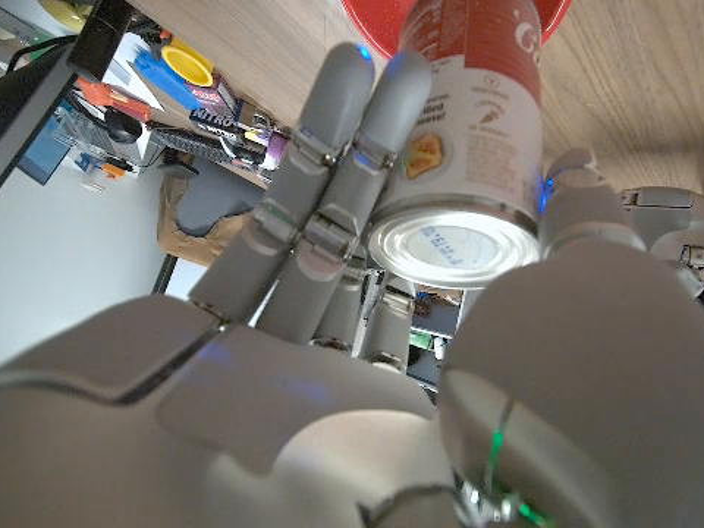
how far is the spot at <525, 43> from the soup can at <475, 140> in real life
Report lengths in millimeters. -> 49
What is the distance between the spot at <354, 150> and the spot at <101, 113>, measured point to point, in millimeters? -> 1386
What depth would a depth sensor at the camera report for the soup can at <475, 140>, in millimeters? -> 97
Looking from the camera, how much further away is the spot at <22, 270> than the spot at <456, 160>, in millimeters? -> 1596
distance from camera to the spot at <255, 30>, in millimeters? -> 385
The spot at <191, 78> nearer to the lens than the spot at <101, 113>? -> Yes.
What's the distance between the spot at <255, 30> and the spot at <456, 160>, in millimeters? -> 385
